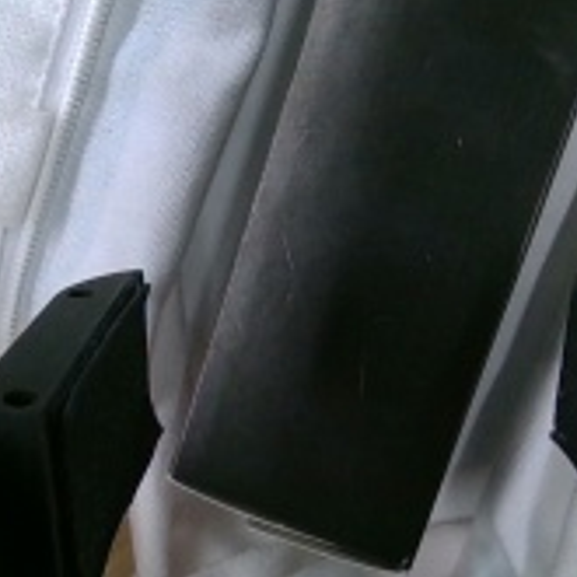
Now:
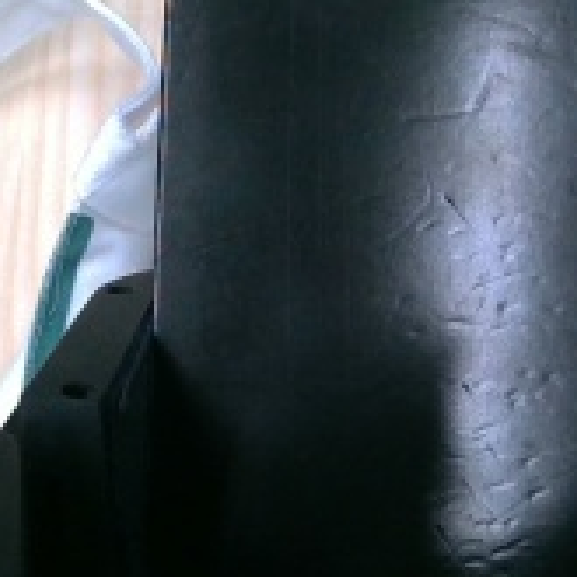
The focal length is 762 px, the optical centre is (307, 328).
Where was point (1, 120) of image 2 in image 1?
out of view
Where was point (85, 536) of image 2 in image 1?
on the gripper
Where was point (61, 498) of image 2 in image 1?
on the gripper
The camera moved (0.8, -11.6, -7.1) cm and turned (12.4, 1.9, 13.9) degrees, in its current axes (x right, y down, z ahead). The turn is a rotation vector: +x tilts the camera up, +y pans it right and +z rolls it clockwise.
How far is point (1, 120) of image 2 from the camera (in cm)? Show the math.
Same point in image 1: out of view, so can't triangulate
Estimated depth ≈ 30.4 cm
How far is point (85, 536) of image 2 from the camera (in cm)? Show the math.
Same point in image 1: it moves with the camera, so can't triangulate
Estimated depth ≈ 7.9 cm
